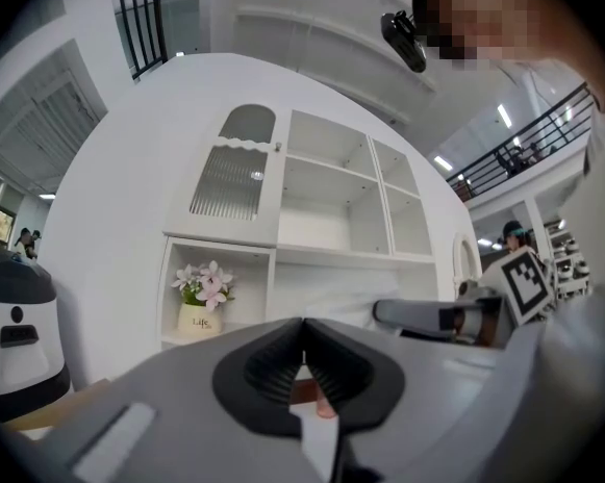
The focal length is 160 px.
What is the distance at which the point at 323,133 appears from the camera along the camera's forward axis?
0.699 m

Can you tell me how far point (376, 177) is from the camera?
608 mm

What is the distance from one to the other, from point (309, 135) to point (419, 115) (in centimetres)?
618.3

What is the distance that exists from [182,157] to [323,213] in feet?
2.515

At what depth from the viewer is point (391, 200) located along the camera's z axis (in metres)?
0.705

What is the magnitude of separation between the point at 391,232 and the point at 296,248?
37.0cm

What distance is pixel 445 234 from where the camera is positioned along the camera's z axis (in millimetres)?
1086

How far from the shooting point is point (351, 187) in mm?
645

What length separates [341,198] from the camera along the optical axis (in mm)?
728

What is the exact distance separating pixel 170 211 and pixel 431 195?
1784mm

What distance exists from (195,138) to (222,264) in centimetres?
71.3

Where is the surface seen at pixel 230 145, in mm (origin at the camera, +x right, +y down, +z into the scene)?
(-229, -310, 427)

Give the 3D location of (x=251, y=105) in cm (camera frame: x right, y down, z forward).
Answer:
(-20.9, -56.6, 51.0)

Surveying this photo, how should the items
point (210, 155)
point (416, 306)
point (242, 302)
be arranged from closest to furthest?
1. point (416, 306)
2. point (210, 155)
3. point (242, 302)

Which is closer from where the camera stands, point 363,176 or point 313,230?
point 363,176

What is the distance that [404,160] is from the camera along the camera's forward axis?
2.525 ft

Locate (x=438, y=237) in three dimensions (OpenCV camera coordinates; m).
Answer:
(1.096, -0.027, 1.034)

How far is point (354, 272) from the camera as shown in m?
0.724

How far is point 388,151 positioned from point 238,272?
984mm

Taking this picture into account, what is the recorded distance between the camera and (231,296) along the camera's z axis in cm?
53.2

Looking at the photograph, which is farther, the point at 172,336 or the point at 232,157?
the point at 232,157

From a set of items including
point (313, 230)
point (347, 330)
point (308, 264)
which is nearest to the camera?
point (347, 330)

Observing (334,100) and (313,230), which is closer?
(313,230)
